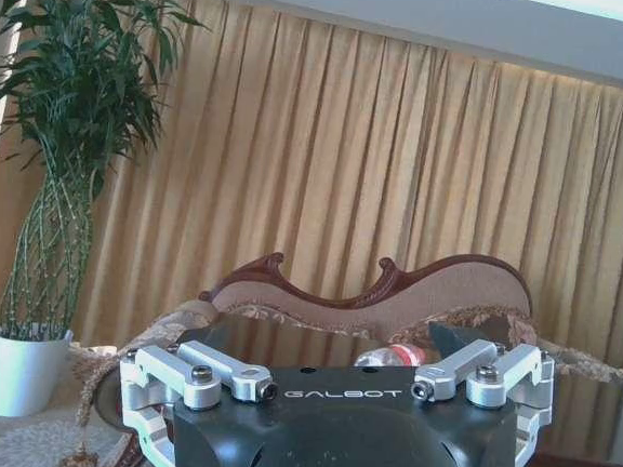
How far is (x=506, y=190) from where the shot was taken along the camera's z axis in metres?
2.821

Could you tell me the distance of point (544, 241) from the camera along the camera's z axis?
2.791 m

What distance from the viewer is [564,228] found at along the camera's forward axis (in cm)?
281.8

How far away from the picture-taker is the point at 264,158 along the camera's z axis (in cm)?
265.9

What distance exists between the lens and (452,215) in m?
2.782

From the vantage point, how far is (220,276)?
264.2 centimetres

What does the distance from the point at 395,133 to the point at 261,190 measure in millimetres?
921

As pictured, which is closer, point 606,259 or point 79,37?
point 79,37

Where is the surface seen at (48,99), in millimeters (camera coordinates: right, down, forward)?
(-1132, -574, 1804)

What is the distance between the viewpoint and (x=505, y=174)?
278.8cm

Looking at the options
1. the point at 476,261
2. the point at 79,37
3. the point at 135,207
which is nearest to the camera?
the point at 79,37

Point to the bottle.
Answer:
[392,357]

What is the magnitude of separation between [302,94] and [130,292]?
162.0 centimetres

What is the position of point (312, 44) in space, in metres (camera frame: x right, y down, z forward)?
(0.003, -1.189, 2.668)

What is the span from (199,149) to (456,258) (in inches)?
64.69

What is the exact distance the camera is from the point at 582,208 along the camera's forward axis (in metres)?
2.774

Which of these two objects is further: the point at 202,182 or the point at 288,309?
the point at 202,182

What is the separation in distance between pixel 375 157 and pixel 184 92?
1.256 meters
